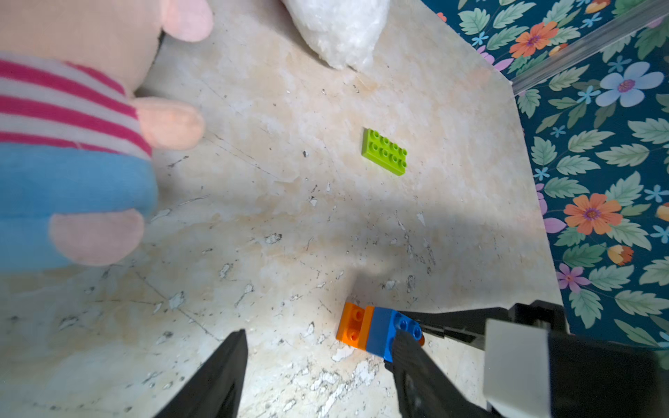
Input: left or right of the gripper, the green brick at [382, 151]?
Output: Right
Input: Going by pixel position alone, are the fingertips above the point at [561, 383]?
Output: Yes
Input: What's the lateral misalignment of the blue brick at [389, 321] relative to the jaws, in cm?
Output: 4.9 cm right
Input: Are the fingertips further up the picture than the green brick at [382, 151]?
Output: No
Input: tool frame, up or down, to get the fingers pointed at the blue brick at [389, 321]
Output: Down
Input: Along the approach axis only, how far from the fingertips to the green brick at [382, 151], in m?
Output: Roughly 0.211 m
